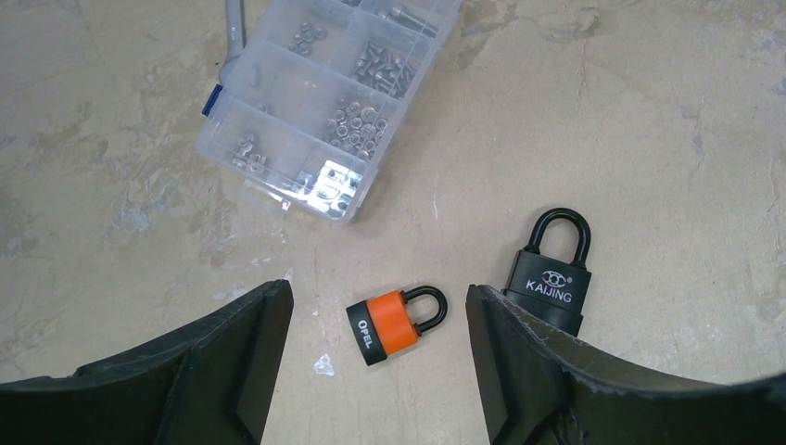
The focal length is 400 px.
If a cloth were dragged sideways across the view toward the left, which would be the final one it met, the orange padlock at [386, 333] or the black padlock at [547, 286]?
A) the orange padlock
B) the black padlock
A) the orange padlock
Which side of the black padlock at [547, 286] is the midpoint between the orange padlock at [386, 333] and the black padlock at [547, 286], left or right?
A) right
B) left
B) left
